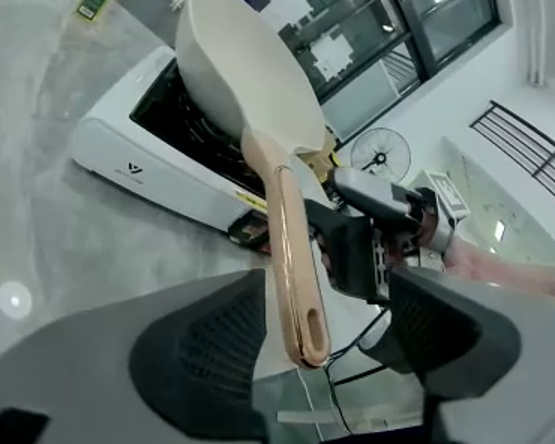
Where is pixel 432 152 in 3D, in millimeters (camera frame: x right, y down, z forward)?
(2784, -1167, 3326)

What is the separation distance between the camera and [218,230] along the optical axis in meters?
0.34

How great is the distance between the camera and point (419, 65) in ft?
7.91

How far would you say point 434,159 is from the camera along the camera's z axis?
3.46 metres

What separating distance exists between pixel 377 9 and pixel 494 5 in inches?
94.68

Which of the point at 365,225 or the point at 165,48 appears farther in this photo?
the point at 165,48

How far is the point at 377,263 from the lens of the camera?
0.670 ft

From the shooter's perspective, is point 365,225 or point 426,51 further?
point 426,51

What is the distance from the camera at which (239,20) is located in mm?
277

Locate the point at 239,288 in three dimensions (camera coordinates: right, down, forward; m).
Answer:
(-0.014, 0.024, 0.084)

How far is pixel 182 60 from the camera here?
209 millimetres

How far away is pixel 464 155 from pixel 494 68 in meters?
1.66

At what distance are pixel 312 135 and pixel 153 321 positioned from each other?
325 millimetres

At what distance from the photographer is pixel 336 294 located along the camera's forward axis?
1.596 feet

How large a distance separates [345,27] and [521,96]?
3518 mm

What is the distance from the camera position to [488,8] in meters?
1.54

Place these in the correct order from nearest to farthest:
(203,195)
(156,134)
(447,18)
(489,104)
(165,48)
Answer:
1. (156,134)
2. (203,195)
3. (165,48)
4. (447,18)
5. (489,104)

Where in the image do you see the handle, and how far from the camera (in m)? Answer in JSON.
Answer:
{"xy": [291, 264], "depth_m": 0.146}
